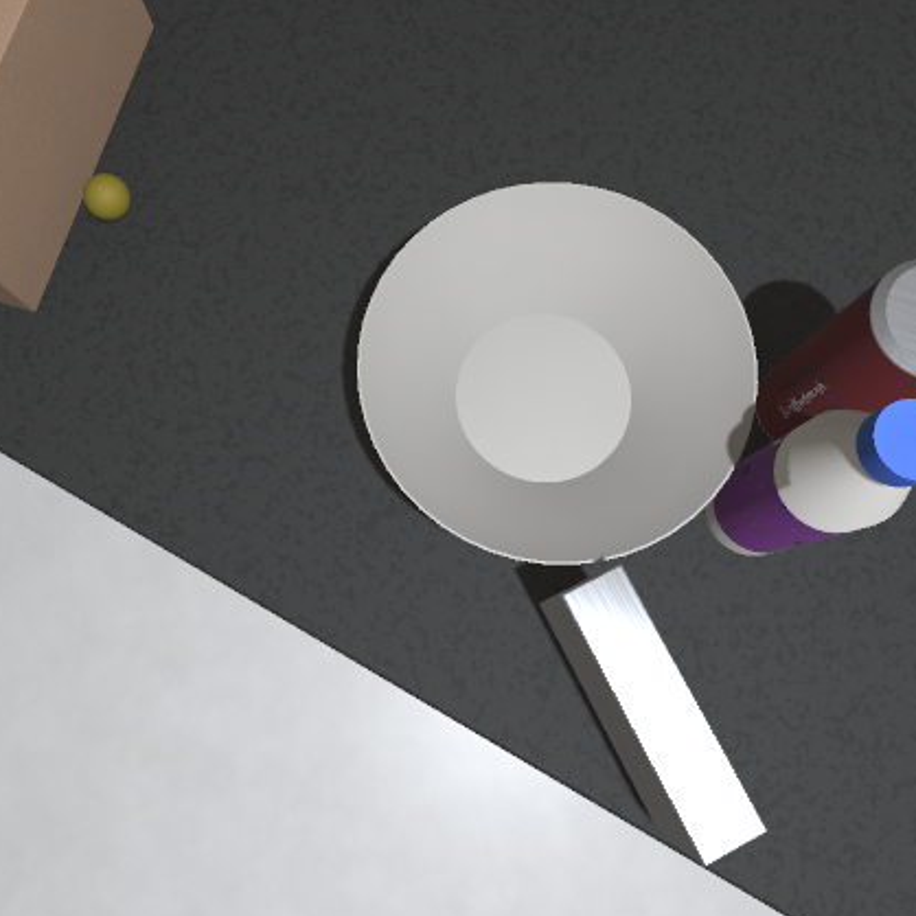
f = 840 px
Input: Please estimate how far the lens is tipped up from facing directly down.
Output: around 13 degrees
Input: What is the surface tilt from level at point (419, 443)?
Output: around 48 degrees
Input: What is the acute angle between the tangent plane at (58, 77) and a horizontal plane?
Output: around 90 degrees
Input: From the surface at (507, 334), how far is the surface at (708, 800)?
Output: around 26 cm
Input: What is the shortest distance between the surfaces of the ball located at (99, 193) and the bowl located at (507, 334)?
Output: around 17 cm
